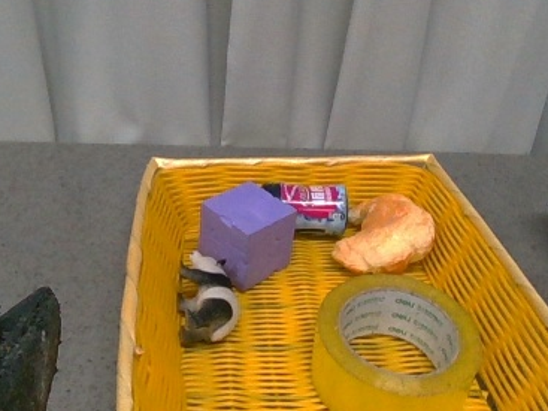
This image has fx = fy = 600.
<question>In the wrist camera image, what side-to-side and up-down translation aligns the tool tip with the tape?
A: left by 0.08 meters, then up by 0.23 meters
B: right by 0.08 meters, then down by 0.23 meters
C: left by 0.08 meters, then down by 0.23 meters
D: right by 0.08 meters, then up by 0.23 meters</question>
<answer>B</answer>
<question>Give the depth of the tape relative to the camera.
A: 0.24 meters
B: 0.15 meters
C: 0.37 meters
D: 0.57 meters</question>
<answer>C</answer>
